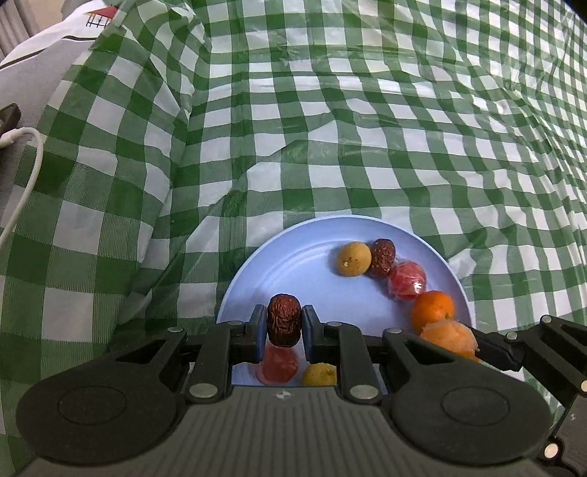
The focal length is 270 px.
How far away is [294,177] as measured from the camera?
10.19 inches

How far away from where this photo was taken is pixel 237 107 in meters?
0.30

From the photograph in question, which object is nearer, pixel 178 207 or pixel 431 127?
pixel 178 207

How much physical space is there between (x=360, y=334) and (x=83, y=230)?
0.17 meters

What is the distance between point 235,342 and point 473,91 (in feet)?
1.73

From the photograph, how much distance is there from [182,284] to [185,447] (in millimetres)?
182

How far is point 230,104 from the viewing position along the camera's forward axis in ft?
1.01

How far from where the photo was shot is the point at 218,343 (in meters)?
0.08

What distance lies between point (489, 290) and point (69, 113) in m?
0.40

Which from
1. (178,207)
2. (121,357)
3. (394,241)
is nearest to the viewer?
(121,357)

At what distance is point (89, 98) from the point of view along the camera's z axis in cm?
16.0

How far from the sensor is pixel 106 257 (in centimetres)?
15.0

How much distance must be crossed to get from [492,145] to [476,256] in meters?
0.20

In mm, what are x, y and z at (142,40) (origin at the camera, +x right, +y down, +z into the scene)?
(-149, -215, 197)

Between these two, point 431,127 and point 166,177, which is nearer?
point 166,177

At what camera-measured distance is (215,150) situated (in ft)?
0.90

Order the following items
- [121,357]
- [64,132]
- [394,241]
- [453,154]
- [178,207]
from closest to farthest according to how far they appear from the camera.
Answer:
[121,357] < [64,132] < [394,241] < [178,207] < [453,154]

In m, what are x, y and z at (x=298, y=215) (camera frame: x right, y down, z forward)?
(0.011, -0.025, 0.241)

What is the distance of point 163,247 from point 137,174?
6.5cm

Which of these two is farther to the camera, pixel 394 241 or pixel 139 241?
pixel 394 241

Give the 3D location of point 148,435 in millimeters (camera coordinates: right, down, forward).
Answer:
(-27, 38, 40)

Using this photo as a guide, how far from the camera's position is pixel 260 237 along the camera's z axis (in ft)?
0.76

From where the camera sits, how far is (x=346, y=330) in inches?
3.80
